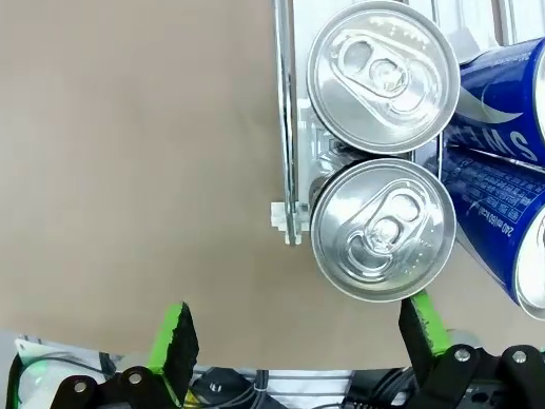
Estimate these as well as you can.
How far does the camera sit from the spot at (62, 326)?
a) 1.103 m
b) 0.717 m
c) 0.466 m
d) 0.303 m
d

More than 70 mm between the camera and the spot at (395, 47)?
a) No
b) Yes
b

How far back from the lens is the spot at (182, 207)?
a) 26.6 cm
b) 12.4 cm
a

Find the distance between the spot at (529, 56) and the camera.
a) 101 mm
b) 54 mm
a

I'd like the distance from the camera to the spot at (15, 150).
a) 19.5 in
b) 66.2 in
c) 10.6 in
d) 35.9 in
c

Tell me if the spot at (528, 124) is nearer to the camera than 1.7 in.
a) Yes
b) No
b

